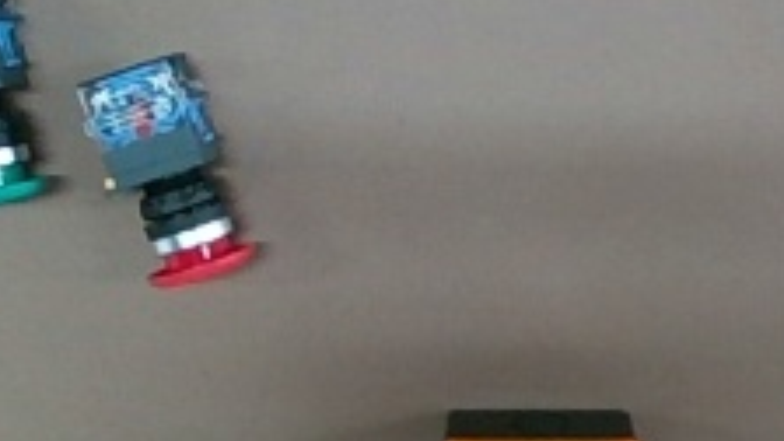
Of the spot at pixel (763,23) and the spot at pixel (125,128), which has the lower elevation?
the spot at pixel (763,23)
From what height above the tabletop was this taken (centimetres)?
49.0 centimetres
